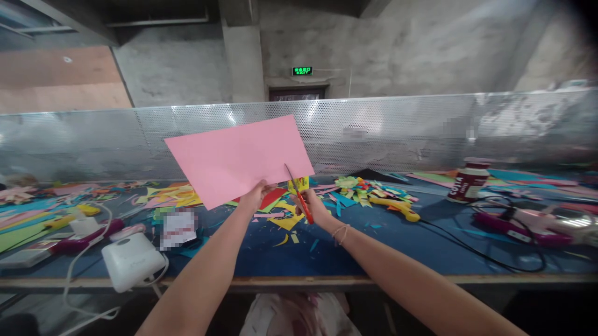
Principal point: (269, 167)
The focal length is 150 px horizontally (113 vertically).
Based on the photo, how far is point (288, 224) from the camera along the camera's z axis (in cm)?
39.6

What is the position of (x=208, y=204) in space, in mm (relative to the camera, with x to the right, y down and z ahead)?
(-126, 101, 303)

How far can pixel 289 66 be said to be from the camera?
2166mm

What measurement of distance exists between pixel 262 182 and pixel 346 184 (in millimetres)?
390

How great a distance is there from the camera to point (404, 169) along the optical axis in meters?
0.82

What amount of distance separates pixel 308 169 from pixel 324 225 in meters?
0.17

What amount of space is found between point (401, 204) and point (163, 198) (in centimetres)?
84.9

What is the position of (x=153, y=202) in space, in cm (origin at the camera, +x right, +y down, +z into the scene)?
(-44.8, 17.7, 56.7)

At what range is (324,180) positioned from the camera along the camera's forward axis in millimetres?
737

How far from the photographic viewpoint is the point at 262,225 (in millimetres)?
399

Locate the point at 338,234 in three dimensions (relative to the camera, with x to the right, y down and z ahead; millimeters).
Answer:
(137, 175, 288)

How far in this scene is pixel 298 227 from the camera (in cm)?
38.3

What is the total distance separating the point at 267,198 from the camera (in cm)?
55.8

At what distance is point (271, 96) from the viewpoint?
2.44 m

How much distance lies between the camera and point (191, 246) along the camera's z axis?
334 mm
